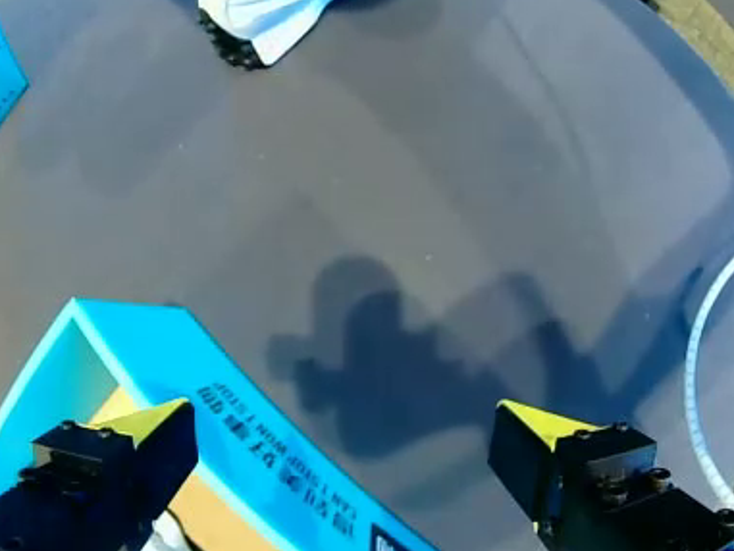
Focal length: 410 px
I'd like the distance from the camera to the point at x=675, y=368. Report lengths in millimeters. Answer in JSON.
{"result_mm": 311}
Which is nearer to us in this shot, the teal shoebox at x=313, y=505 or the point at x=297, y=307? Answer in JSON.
{"result": "teal shoebox at x=313, y=505"}
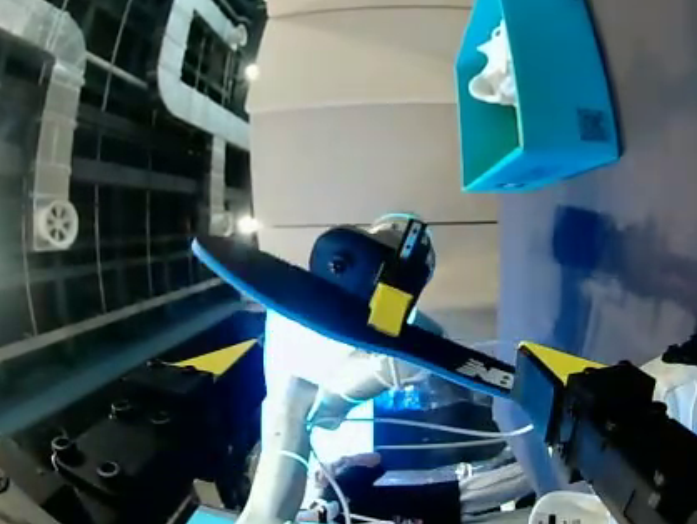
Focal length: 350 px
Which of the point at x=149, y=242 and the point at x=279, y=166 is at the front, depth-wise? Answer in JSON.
{"result": "point at x=279, y=166"}
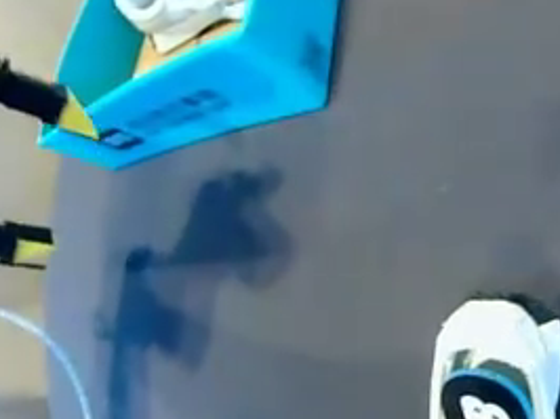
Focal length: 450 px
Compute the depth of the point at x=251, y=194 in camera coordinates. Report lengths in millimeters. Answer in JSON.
{"result_mm": 468}
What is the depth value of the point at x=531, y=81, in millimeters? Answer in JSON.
{"result_mm": 326}
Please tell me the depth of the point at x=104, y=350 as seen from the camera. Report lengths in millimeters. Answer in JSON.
{"result_mm": 593}
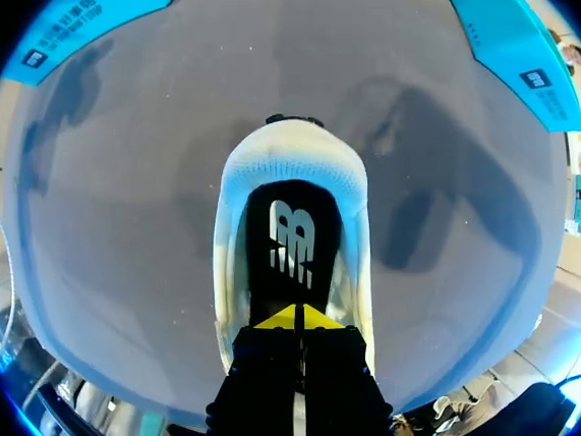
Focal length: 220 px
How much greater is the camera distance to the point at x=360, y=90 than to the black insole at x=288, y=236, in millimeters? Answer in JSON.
{"result_mm": 30}
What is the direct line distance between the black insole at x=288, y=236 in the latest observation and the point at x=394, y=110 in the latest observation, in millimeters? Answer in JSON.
{"result_mm": 151}
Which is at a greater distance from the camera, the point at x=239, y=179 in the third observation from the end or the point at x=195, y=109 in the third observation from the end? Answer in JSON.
{"result": "point at x=239, y=179 in the third observation from the end"}
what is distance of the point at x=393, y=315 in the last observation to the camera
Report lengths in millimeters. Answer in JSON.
{"result_mm": 197}
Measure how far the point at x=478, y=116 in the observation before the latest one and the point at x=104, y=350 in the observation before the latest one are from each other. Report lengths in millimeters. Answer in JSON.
{"result_mm": 564}
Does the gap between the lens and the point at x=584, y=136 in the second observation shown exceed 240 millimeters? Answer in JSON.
{"result": true}
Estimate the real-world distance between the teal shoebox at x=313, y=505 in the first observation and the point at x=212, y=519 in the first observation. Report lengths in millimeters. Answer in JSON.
{"result_mm": 153}
